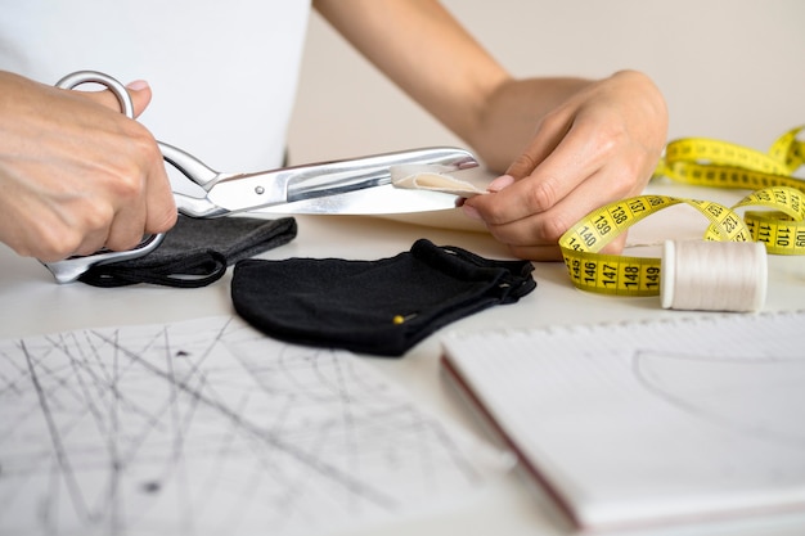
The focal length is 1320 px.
1. The white thread spool located at <714, 275> — real length?
(A) 0.070 meters
(B) 0.048 meters
B
2. Can you estimate how wide the white thread spool located at <714, 275> actually is?
(A) 0.075 meters
(B) 0.048 meters
(C) 0.031 meters
C
3. Please tell me the depth of the elastic ear loop located at <162, 273> as seen from the camera.
(A) 5.269 meters
(B) 2.625 meters
(C) 1.308 meters
(D) 0.652 meters
D
4. Check which is bigger: the black fabric mask located at <373, 296> or the scissors located at <275, 187>.
(A) the scissors
(B) the black fabric mask
A
